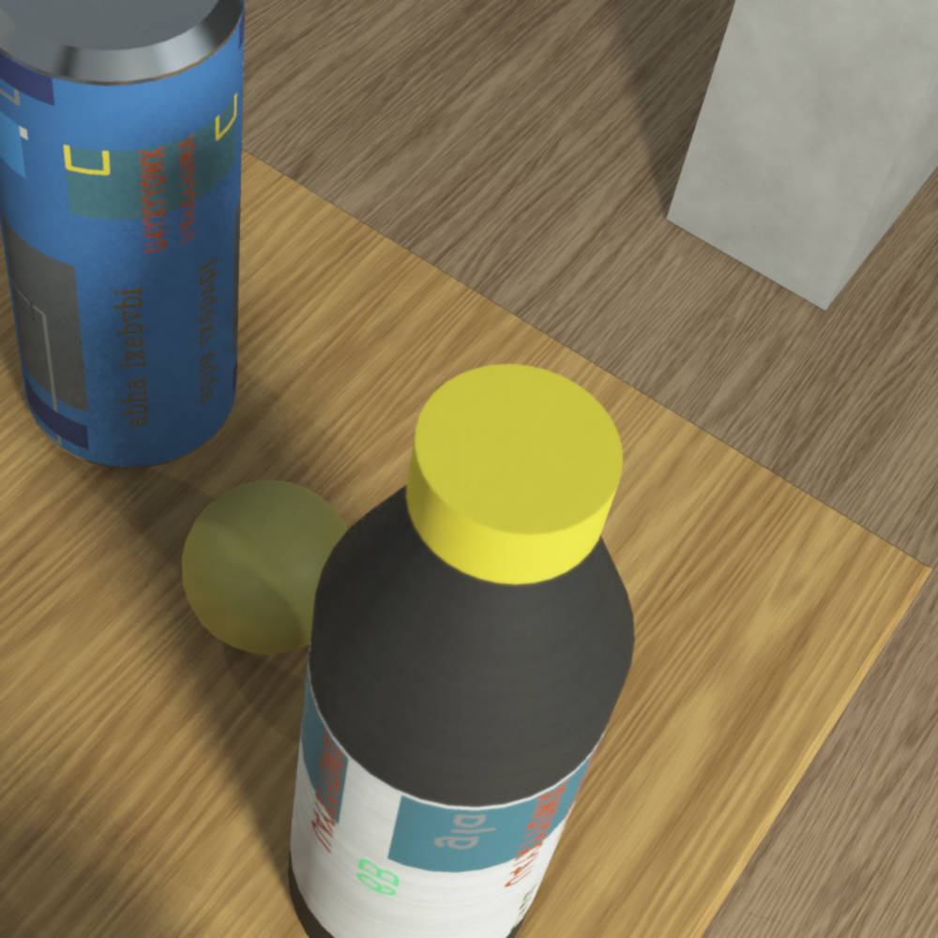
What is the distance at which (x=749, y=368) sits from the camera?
1479 mm

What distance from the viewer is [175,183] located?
341mm

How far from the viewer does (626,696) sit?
0.401 m

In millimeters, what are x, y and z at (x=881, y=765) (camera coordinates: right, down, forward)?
(311, 224, 1267)

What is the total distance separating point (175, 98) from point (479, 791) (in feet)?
0.478

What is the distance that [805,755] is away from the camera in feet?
1.304

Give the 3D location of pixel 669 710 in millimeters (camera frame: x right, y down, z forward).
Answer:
(48, 58, 400)

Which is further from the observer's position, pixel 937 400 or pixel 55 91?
pixel 937 400

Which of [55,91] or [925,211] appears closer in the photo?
[55,91]

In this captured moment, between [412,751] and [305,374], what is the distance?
0.196m

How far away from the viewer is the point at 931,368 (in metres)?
1.506

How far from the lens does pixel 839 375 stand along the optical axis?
4.877 feet

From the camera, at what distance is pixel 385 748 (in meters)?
0.268

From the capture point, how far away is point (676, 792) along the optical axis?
0.388 metres

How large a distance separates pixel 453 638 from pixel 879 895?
1.039 m

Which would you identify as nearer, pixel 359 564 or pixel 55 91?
pixel 359 564

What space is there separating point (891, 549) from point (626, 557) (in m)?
0.071
